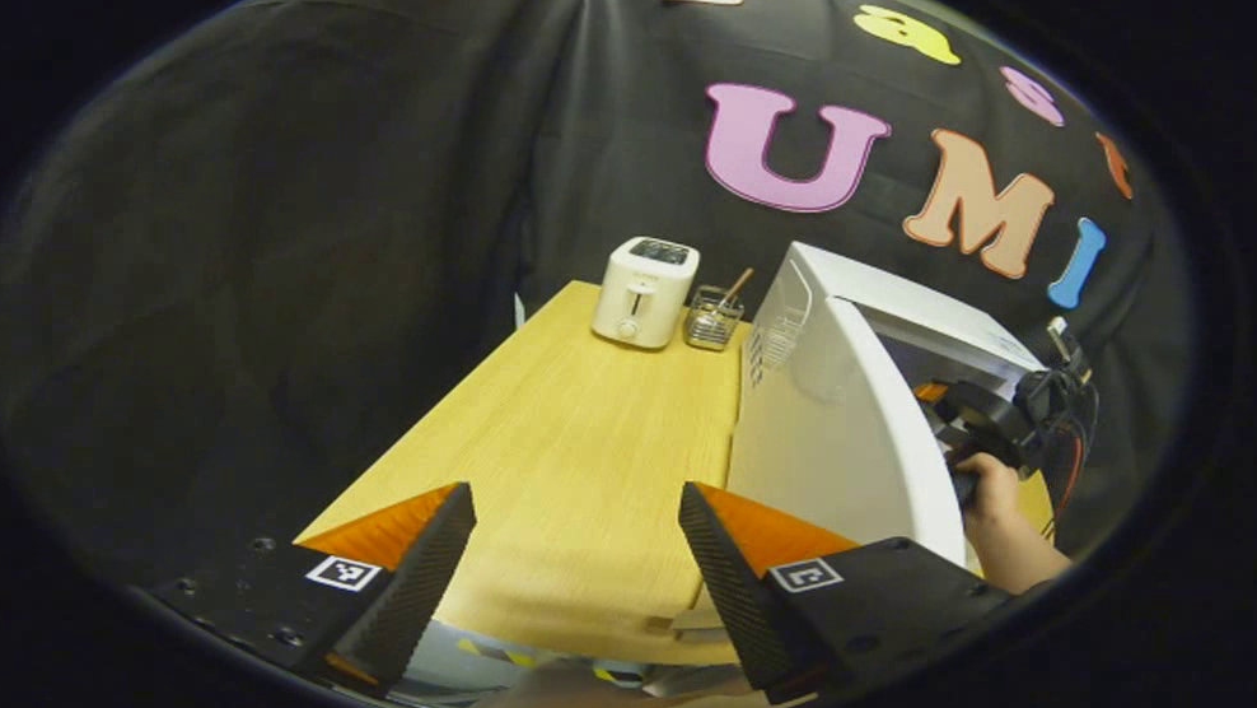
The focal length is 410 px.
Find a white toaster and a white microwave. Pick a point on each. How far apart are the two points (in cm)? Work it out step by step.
White toaster: pixel (645, 290), depth: about 59.0 cm
White microwave: pixel (784, 346), depth: about 45.4 cm
Gap across the image: about 17.9 cm
Depth gap = 59.0 - 45.4 = 13.6 cm
Distance = sqrt(gap across the image^2 + depth gap^2) = sqrt(17.9^2 + 13.6^2) = 22.5 cm
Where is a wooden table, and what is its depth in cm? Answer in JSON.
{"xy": [556, 436], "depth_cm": 46.2}
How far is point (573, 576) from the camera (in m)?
0.299
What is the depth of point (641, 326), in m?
0.626
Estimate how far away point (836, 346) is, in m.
0.294
